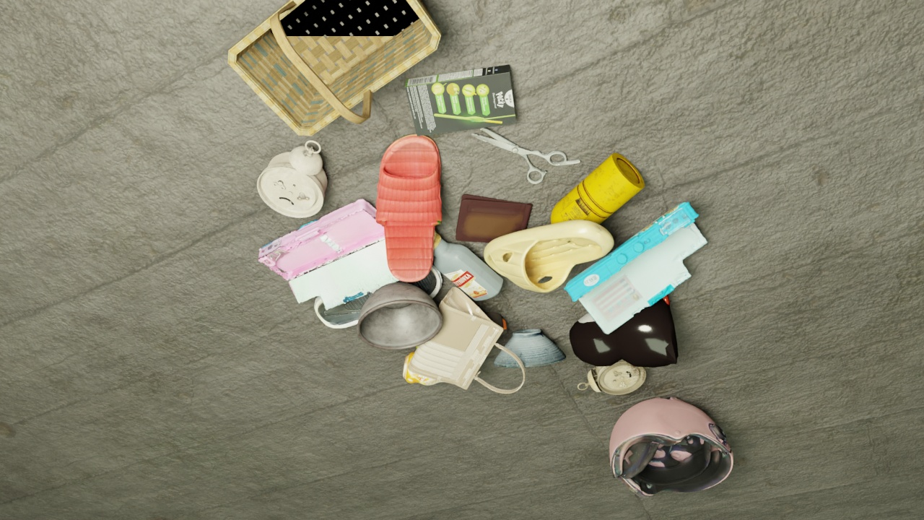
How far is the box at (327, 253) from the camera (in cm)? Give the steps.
Edge pixels: (260, 262), (375, 209)
Actual size ~ 21.9 cm
Size in the image = sqrt((375 - 260)**2 + (262 - 209)**2) = 127 px
Focal length ~ 660 px
Depth = focal length * actual size / size in the image = 660 * 21.9 / 127 = 113.8 cm
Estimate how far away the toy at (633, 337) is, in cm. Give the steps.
Edge pixels: (572, 350), (674, 328)
Actual size ~ 18.5 cm
Size in the image = sqrt((674 - 572)**2 + (350 - 328)**2) = 104 px
Depth = focal length * actual size / size in the image = 660 * 18.5 / 104 = 117.4 cm
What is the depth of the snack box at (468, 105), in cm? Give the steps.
Edge pixels: (410, 108), (514, 92)
Actual size ~ 15.1 cm
Size in the image = sqrt((514 - 410)**2 + (108 - 92)**2) = 105 px
Depth = focal length * actual size / size in the image = 660 * 15.1 / 105 = 94.9 cm
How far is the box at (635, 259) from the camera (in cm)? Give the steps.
Edge pixels: (573, 300), (698, 213)
Actual size ~ 24.4 cm
Size in the image = sqrt((698 - 573)**2 + (300 - 213)**2) = 152 px
Depth = focal length * actual size / size in the image = 660 * 24.4 / 152 = 105.9 cm
